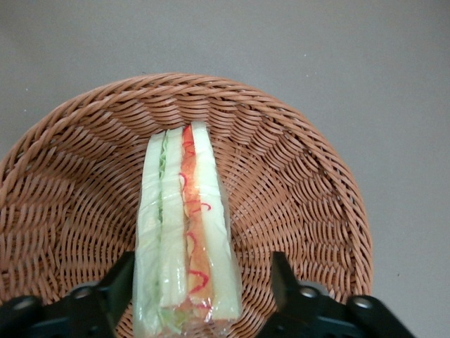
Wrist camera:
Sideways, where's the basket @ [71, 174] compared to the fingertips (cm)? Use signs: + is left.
11.0
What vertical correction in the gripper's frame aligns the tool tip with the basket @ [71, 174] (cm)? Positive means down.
-4.2
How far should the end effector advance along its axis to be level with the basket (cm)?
5.9
